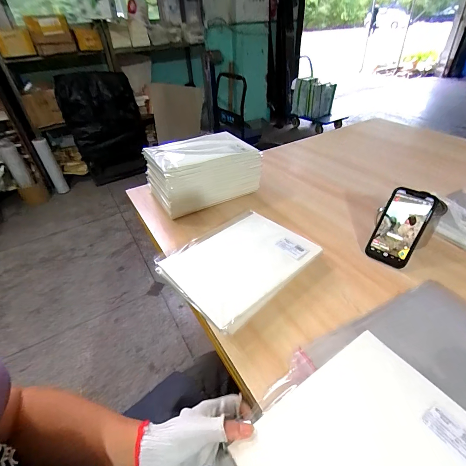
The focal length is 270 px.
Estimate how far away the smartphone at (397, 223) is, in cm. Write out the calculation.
Edges: (424, 191), (384, 264)
Physical span across the view: about 16.4 cm
Span in pixels = sqrt((424 - 384)^2 + (264 - 191)^2) = 83 px
Distance from the camera = focal length * physical span / span in pixels = 270 * 16.4 / 83 = 53.3 cm
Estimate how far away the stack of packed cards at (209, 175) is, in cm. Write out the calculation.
Edges: (148, 185), (262, 161)
Physical span across the view: about 33.1 cm
Span in pixels = sqrt((262 - 148)^2 + (185 - 161)^2) = 116 px
Distance from the camera = focal length * physical span / span in pixels = 270 * 33.1 / 116 = 77.0 cm
